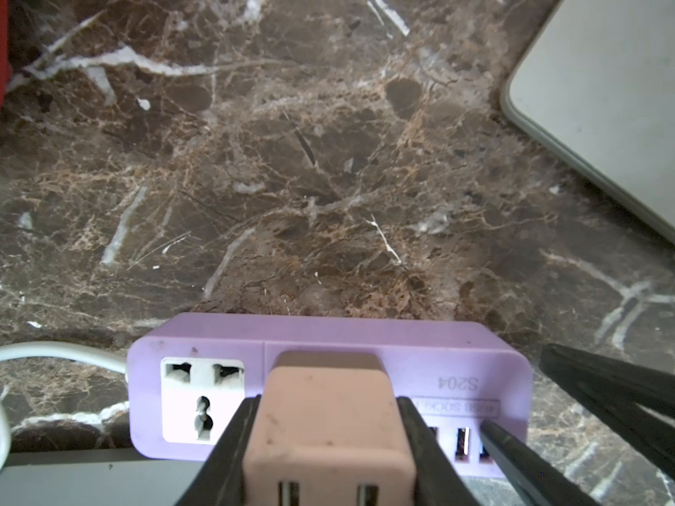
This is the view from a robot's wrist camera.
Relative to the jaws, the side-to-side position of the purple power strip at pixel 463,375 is 0.053 m to the right.
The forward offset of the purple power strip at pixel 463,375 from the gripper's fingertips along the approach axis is 0.014 m.
